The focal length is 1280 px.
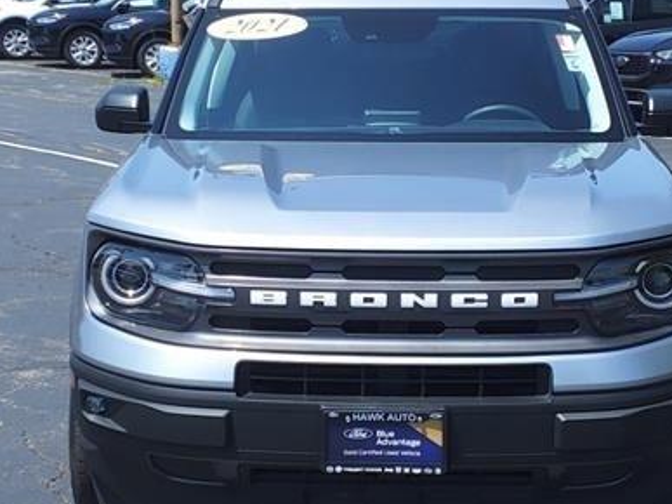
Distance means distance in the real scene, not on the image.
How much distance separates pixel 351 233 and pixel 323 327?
0.83ft

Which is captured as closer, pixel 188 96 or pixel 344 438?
pixel 344 438

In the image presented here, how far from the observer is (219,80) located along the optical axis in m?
4.68

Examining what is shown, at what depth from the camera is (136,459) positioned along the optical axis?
11.2 ft

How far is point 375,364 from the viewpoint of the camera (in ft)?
10.6

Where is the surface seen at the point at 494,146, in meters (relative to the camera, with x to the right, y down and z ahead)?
(0.52, -0.35, 4.23)

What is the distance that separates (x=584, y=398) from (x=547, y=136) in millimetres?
1389

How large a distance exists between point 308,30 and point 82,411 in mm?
1875

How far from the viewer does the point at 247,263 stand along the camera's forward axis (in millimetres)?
3311

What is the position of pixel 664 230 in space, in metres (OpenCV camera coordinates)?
(0.88, -0.06, 3.42)

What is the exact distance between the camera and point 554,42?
4.79m

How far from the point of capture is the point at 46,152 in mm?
13241

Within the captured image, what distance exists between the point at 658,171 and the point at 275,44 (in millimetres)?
1555

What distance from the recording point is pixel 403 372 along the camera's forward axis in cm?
325

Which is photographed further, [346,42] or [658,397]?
[346,42]

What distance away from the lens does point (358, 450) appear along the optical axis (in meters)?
3.26

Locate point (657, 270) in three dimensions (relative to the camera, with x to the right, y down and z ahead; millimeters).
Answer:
(865, 49, 3428)

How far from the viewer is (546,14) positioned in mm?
4851

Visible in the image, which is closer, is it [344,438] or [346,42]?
[344,438]

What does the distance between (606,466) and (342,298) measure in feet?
2.67

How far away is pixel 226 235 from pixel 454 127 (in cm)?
140
